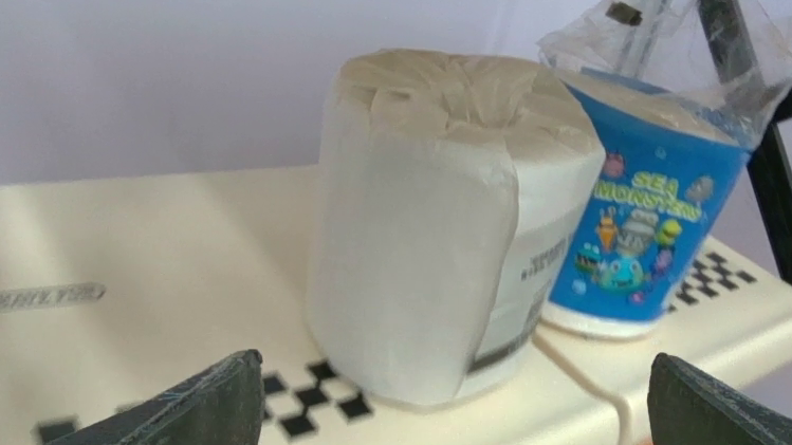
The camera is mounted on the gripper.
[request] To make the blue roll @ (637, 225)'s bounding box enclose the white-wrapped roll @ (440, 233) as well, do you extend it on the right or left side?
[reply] left
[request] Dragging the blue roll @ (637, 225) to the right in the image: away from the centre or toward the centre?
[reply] away from the centre
